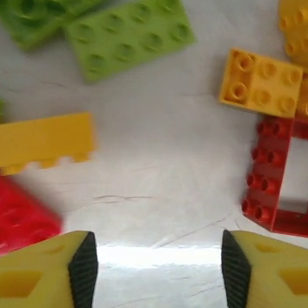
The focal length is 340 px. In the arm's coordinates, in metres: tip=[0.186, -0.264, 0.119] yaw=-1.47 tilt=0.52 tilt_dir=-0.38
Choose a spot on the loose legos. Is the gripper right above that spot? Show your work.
Loose legos: pixel (131, 36)
Going straight down, the gripper lands at: (109, 182)
Error right in the picture ≈ 0.009 m
Error up in the picture ≈ 0.079 m
Picture right, in the arm's axes = (cos(yaw), sin(yaw)) = (cos(-1.47), sin(-1.47)) = (0.101, -0.995)
Picture up, in the arm's axes = (-sin(yaw), cos(yaw)) = (0.995, 0.101)
Move = error right × picture right + error up × picture up = 0.009 × (0.101, -0.995) + 0.079 × (0.995, 0.101) = (0.080, -0.001) m
New position = tip + move = (0.186, -0.264) + (0.080, -0.001) = (0.266, -0.265) m
Distance to move = √(0.080² + (-0.001)²) = 0.080 m
Lined up (within 0.02 m)? 0.080 ≥ 0.02, so no
